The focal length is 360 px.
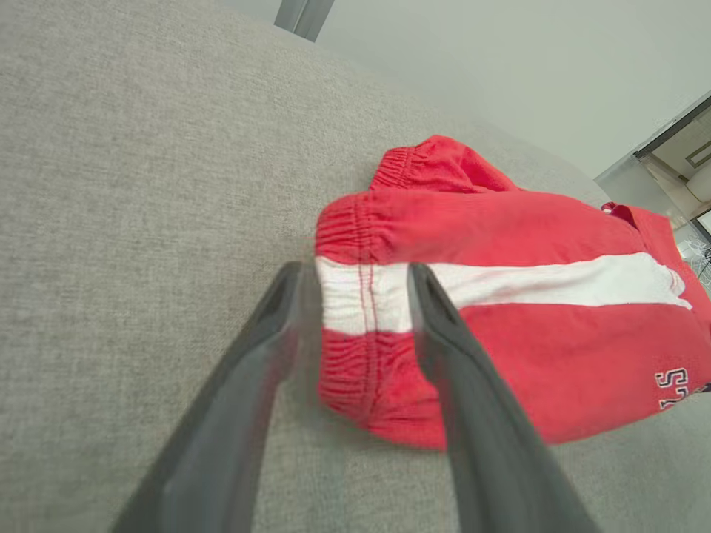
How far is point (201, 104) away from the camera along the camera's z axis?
0.19 meters

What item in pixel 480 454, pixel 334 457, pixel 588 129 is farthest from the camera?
pixel 588 129

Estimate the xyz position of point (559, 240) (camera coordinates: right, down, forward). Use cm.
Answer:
(12.3, -1.6, 21.8)

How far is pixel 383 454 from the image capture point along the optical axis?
0.465 feet

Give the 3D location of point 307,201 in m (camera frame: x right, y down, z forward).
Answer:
(-0.024, -0.034, 0.186)

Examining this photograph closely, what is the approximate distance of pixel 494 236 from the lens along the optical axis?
0.18 meters

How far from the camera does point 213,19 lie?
25.0 centimetres

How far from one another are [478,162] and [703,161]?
17.025 ft

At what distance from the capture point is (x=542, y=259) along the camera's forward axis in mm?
200

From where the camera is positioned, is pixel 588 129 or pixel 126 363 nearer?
pixel 126 363

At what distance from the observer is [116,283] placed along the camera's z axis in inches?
4.73

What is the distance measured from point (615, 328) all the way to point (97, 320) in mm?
249

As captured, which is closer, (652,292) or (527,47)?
(652,292)

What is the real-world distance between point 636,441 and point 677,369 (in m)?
0.06

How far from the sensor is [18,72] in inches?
5.54

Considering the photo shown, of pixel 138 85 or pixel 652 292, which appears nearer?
pixel 138 85

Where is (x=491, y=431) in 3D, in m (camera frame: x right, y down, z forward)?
(0.024, 0.029, 0.065)

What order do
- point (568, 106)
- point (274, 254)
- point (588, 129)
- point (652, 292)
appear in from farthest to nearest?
point (588, 129) → point (568, 106) → point (652, 292) → point (274, 254)

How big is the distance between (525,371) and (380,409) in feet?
0.28

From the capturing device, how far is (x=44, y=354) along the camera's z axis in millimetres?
101

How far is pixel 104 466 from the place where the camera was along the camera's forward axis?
9.7cm

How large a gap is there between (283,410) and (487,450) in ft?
0.28

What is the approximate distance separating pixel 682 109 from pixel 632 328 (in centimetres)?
108.6
